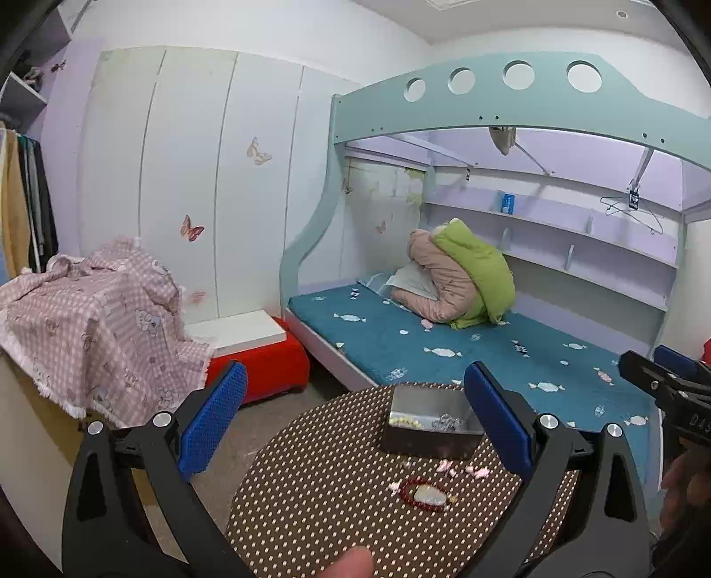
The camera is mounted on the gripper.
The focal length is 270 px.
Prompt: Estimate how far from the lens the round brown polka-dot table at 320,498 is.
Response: The camera is 26.8 cm from the round brown polka-dot table at 320,498.

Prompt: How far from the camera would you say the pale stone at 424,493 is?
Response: Depth: 27.3 cm.

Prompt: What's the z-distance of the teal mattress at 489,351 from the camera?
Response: 115.6 cm or so.

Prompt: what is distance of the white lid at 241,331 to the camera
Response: Looks like 125.0 cm.

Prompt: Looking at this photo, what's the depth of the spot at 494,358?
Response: Depth: 110.3 cm.

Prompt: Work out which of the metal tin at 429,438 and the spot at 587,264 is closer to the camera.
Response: The closer one is the metal tin at 429,438.

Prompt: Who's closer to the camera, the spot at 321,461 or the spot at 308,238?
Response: The spot at 321,461 is closer.

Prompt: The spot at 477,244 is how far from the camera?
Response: I'd estimate 141.6 cm.

